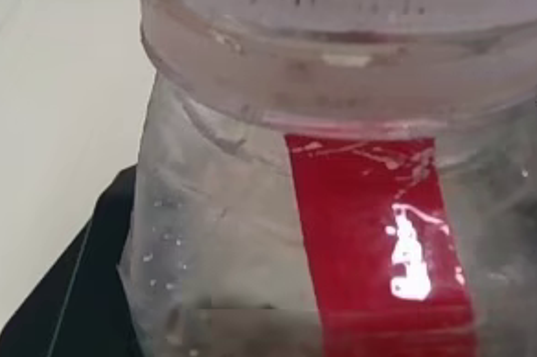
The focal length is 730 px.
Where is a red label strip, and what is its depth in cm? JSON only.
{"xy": [387, 269], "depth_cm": 5.7}
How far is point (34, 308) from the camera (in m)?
0.066
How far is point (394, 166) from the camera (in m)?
0.059
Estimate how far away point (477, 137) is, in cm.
6.0
